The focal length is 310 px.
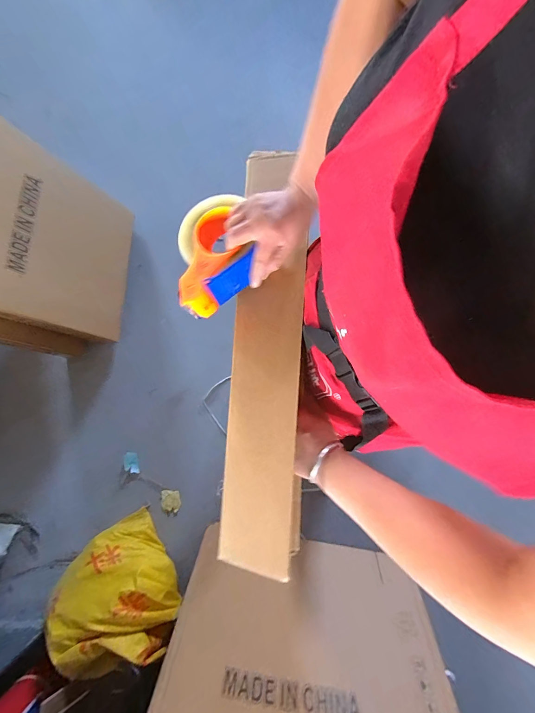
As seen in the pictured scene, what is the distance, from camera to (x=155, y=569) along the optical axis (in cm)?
103.4

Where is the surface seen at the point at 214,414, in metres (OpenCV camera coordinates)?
(-0.211, 0.232, 1.249)

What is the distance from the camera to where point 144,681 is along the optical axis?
0.984 metres

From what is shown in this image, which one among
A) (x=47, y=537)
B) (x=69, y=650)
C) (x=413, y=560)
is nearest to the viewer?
(x=413, y=560)

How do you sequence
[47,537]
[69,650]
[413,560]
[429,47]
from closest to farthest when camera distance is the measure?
[429,47]
[413,560]
[69,650]
[47,537]

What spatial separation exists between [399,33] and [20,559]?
1.711 metres

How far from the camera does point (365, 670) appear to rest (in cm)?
85.8

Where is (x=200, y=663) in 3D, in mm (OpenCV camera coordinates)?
(-174, 795, 813)

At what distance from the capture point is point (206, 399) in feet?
4.338

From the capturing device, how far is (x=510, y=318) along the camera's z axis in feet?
0.473

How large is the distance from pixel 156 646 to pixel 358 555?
2.327 ft

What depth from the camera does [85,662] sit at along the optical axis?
0.946m

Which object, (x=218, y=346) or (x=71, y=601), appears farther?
(x=218, y=346)

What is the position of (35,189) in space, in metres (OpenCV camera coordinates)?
(-0.779, -0.561, 1.054)

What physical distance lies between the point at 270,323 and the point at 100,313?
3.713 ft

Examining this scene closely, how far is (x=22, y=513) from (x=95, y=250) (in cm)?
109.4

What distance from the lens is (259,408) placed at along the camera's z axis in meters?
0.440

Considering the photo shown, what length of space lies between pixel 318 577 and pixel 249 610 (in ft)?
0.844

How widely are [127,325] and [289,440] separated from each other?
118.8 cm

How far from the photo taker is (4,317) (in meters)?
1.025

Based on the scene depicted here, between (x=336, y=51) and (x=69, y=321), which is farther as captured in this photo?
(x=69, y=321)

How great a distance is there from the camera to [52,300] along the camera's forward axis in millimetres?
1194

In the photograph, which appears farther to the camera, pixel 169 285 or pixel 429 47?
pixel 169 285
